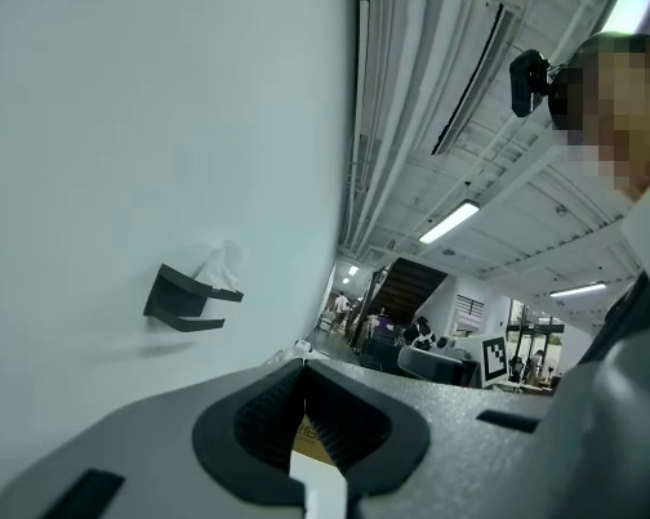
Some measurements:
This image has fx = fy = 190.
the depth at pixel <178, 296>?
316 mm

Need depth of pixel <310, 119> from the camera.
691 mm

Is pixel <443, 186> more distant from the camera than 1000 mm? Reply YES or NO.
YES

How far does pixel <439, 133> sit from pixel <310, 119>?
1284 mm

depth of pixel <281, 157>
584 mm

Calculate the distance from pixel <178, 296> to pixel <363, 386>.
390 mm

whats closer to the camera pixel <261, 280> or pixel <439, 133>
pixel <261, 280>

